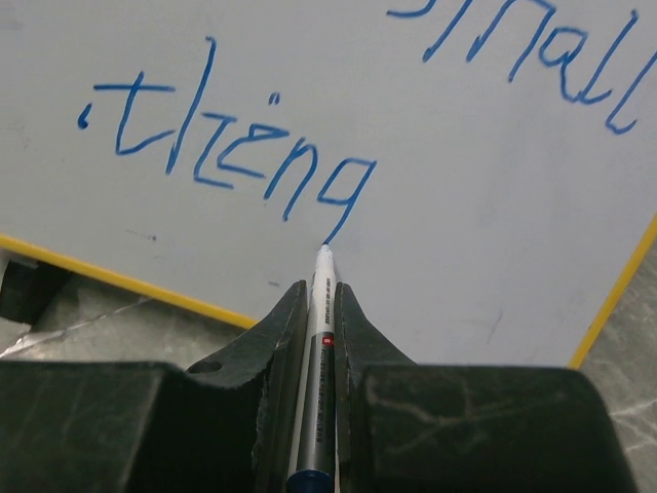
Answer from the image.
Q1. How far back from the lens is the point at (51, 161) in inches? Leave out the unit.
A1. 7.4

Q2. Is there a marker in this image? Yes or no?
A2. Yes

